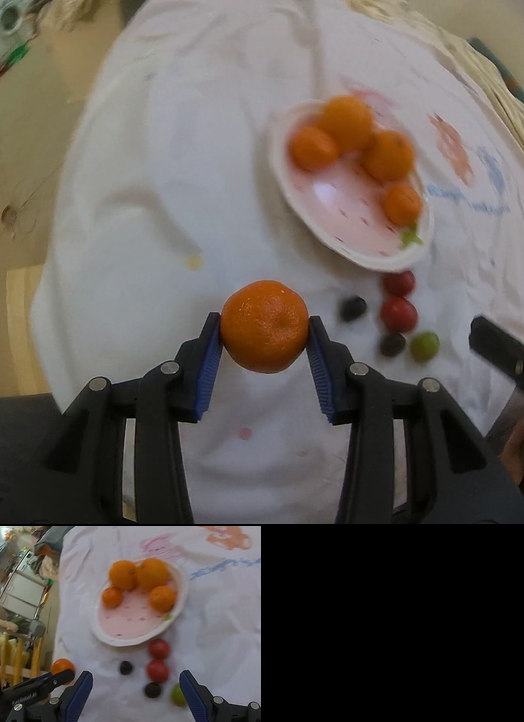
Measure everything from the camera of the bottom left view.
the small tomatoes at (157, 671) physical width (centimeters): 3
the small tomatoes at (157, 671) camera depth (centimeters): 18
